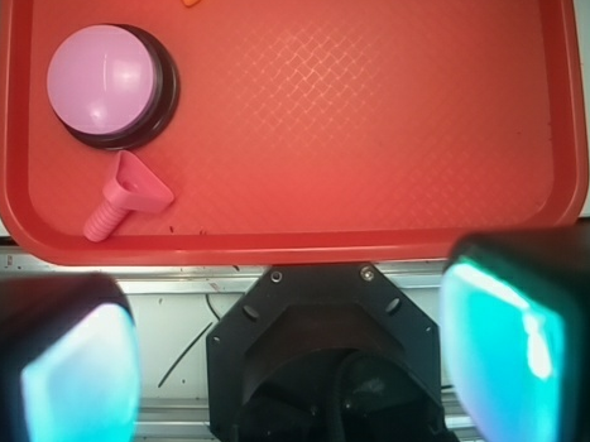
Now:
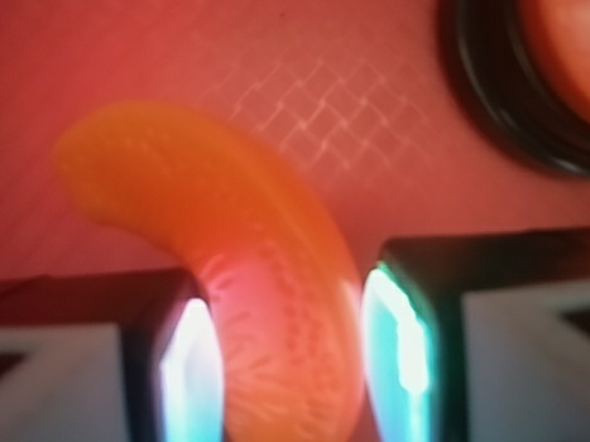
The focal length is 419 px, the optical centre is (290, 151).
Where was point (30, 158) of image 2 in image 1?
out of view
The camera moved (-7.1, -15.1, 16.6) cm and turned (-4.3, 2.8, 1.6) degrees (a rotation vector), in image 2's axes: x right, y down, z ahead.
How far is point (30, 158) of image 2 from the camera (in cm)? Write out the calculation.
Match in image 1: out of view, so can't triangulate
Estimated depth ~ 11.1 cm
